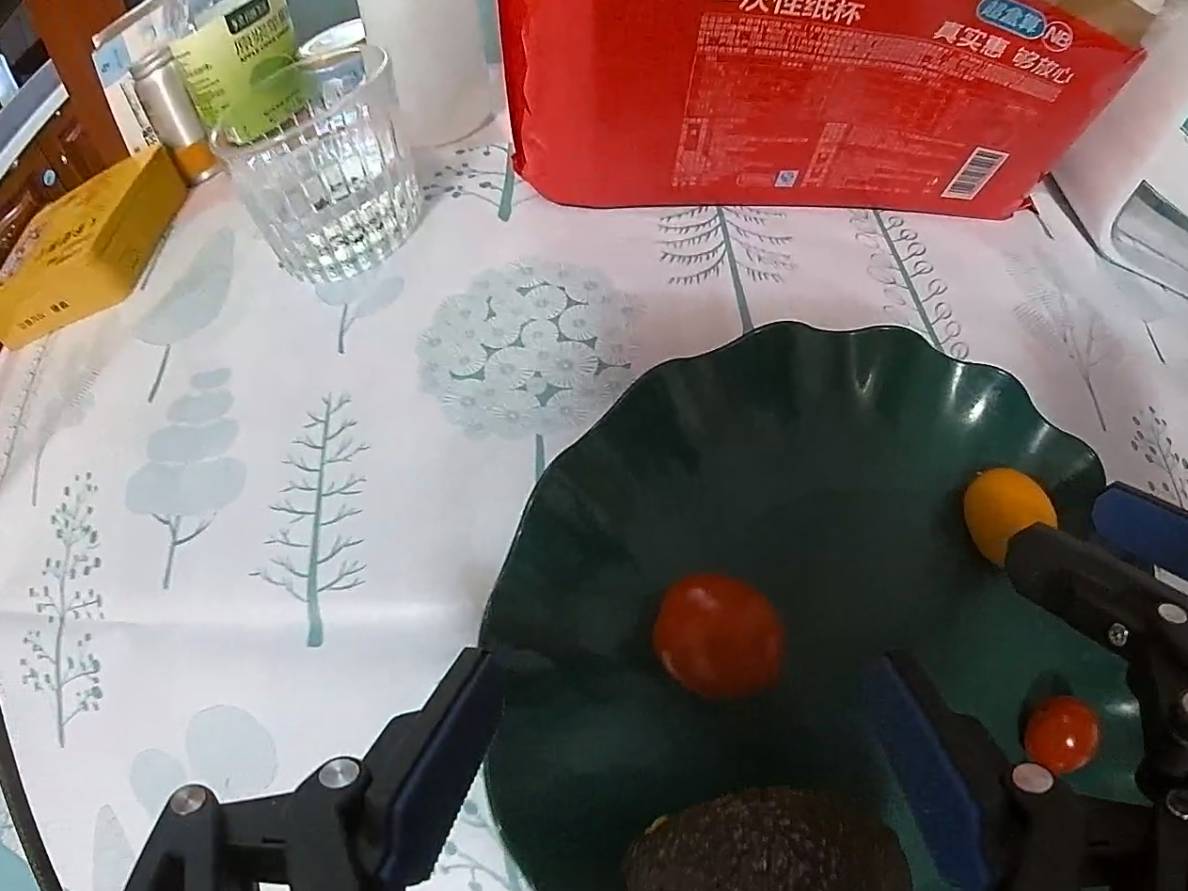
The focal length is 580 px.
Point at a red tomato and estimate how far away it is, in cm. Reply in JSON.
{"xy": [717, 636], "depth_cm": 14.8}
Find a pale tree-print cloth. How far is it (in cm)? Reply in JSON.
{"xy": [236, 513], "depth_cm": 17.3}
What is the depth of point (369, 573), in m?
0.17
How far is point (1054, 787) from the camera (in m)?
0.07
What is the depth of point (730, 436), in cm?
18.6
